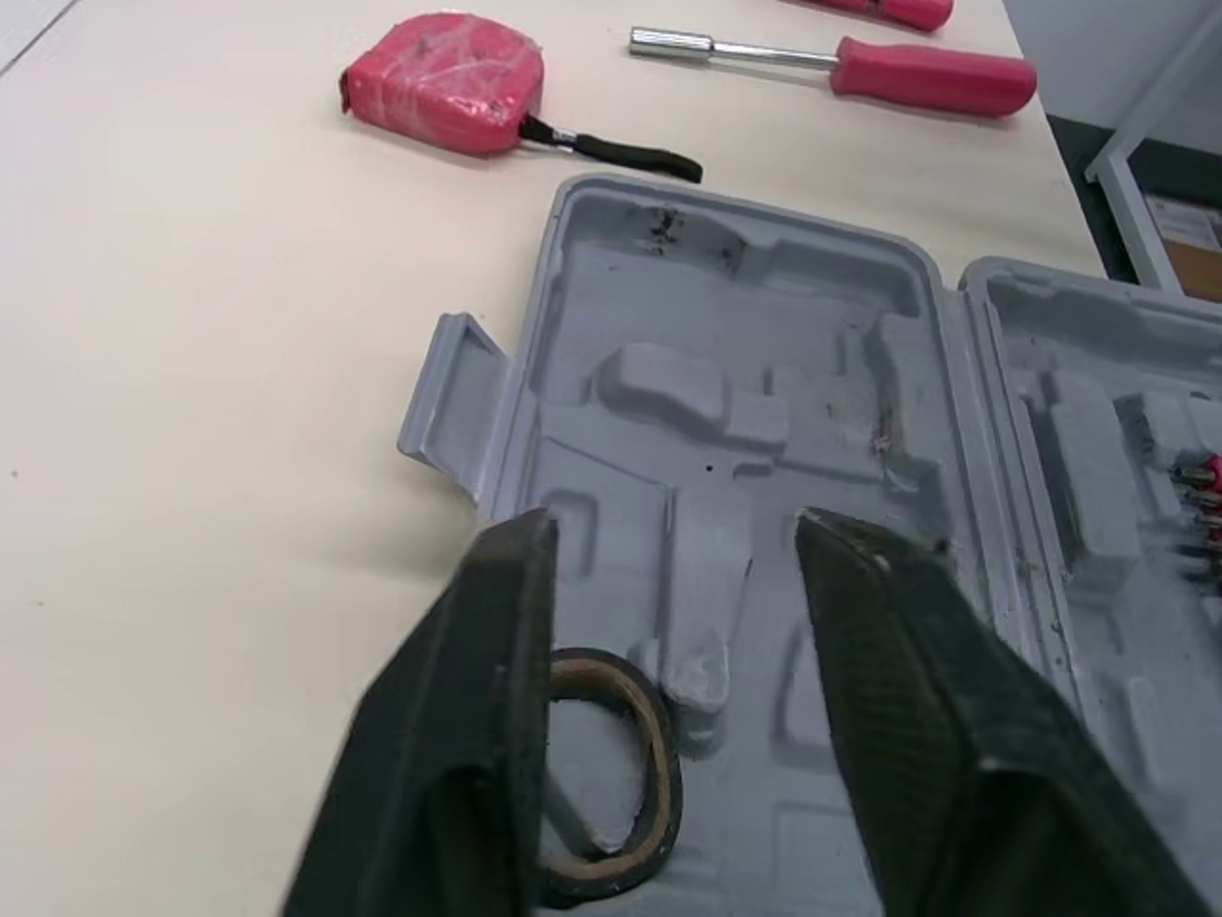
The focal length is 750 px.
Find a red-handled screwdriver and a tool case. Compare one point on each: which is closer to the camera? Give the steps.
Red-handled screwdriver: at (909, 75), depth: about 31.4 cm
Tool case: at (753, 425), depth: about 19.5 cm
Depths: 19.5 < 31.4
Answer: tool case
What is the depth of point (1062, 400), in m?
0.213
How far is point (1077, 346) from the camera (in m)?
0.241
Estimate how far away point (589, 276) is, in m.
0.232
